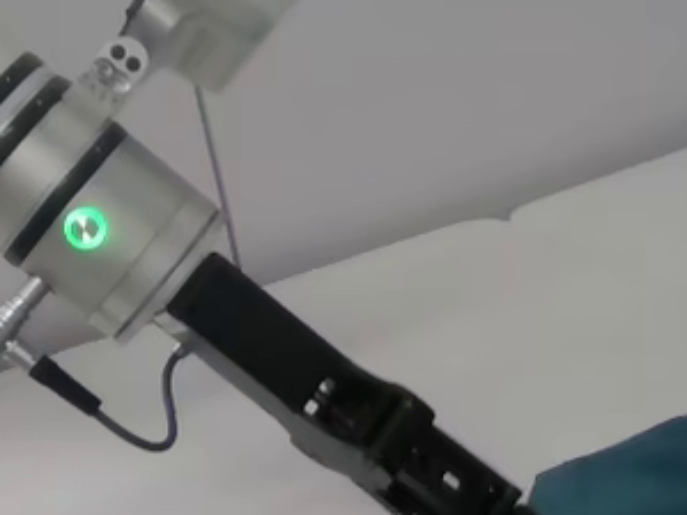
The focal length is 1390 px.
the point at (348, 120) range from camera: 32.6 inches
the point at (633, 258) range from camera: 30.3 inches
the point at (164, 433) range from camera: 26.8 inches
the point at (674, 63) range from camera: 36.2 inches
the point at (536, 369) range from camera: 26.2 inches
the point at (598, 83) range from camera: 35.4 inches
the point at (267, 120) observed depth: 31.7 inches
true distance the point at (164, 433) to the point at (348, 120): 9.5 inches
